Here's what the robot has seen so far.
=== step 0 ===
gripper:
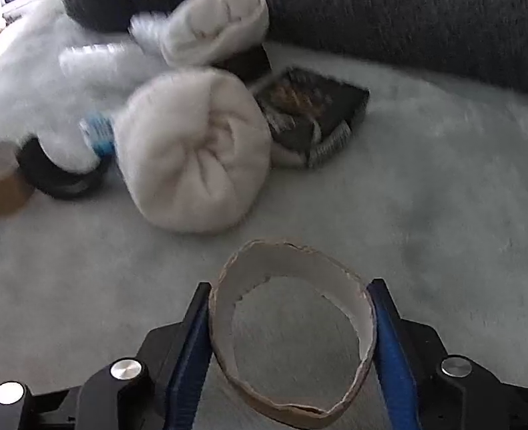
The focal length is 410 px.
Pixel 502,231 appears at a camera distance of 6 in.
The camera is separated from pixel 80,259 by 7 in.
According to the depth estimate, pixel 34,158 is 7 in from the camera.
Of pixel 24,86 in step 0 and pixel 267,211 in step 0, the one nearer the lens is pixel 267,211 in step 0.
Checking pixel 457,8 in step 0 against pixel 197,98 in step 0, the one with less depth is pixel 197,98 in step 0.
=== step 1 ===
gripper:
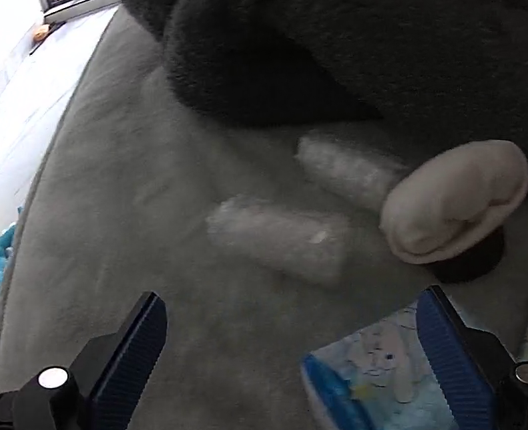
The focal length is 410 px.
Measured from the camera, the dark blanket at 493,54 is 7 in away.
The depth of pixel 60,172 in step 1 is 11 in.
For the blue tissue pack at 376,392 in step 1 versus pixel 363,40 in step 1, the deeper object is pixel 363,40 in step 1.
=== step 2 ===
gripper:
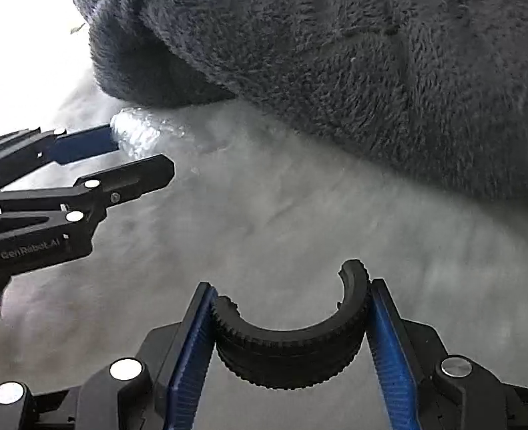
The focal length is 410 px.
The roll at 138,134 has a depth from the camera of 9 in.
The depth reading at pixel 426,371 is 3 in.
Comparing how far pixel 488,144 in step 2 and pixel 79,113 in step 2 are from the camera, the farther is pixel 79,113 in step 2.
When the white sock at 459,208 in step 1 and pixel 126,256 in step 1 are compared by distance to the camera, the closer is the white sock at 459,208 in step 1.
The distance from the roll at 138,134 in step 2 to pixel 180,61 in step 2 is 4 in.
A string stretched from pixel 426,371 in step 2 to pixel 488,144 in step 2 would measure 6 in.
